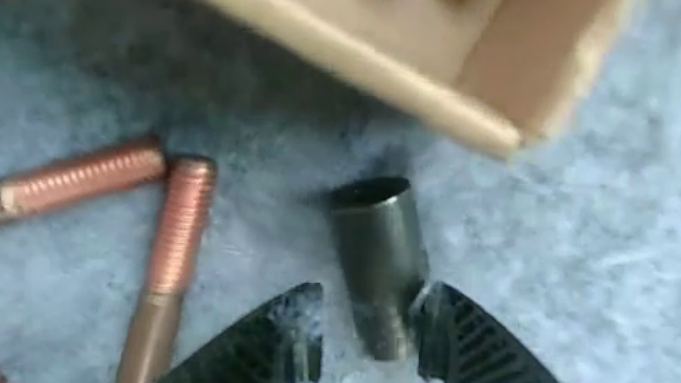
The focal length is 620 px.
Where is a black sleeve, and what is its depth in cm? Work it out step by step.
Pixel: (378, 253)
Opposite edges: (365, 179), (407, 356)
Apparent span = sqrt((407 - 365)^2 + (356 - 179)^2) = 182 px
Real span: about 3.6 cm
Distance = focal length * real span / apparent span = 620 * 3.6 / 182 = 12.3 cm
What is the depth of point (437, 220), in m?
0.13
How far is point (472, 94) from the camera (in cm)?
11.1
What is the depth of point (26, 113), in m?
0.13
